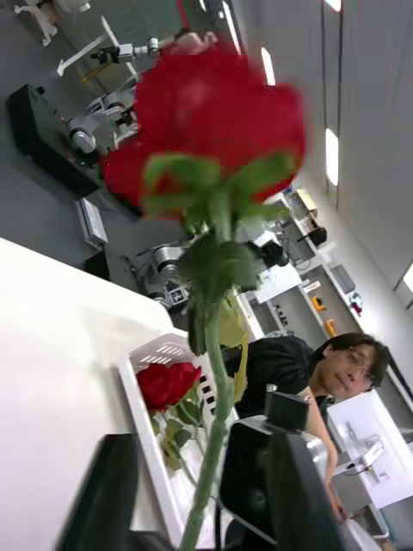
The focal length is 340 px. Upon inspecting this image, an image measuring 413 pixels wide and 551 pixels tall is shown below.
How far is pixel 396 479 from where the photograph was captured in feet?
7.497

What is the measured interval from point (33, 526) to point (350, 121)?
4.997m

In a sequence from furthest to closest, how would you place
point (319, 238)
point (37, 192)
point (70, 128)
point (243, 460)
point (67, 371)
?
point (319, 238), point (70, 128), point (37, 192), point (67, 371), point (243, 460)

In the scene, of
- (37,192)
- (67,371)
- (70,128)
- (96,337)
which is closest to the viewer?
(67,371)

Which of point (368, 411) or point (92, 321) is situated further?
point (368, 411)

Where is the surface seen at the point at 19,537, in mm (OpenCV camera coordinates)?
(-175, 248, 316)

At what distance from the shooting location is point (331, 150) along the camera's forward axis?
5.080m

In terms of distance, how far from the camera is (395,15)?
9.653 ft

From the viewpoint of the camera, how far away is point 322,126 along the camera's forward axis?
16.430 feet

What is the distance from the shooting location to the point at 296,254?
552.0 centimetres

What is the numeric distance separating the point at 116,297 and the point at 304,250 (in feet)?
16.761

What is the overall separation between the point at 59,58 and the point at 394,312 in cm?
578.9

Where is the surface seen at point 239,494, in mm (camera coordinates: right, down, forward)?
(16, 101, 153)

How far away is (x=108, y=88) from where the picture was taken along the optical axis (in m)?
4.836

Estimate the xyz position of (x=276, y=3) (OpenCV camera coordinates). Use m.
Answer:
(0.962, -3.643, 4.464)

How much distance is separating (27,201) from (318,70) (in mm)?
4109

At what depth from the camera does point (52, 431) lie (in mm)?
412

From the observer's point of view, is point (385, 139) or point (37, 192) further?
point (385, 139)

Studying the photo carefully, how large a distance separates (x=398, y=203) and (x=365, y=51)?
1780 millimetres

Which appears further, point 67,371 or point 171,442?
point 171,442

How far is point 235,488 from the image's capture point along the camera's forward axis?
0.510 ft

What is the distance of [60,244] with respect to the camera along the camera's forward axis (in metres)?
2.207

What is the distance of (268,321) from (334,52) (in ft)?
12.036
